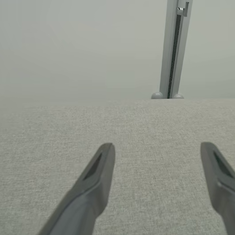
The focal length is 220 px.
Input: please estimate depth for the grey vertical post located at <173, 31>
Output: 62.3 cm
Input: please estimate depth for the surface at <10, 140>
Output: 27.4 cm
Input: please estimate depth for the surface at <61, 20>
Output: 60.9 cm
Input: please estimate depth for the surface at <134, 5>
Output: 59.0 cm
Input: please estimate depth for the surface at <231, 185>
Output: 7.0 cm
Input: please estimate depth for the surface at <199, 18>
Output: 59.0 cm
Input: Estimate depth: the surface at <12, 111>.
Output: 35.0 cm
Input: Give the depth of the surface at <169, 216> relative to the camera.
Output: 16.6 cm
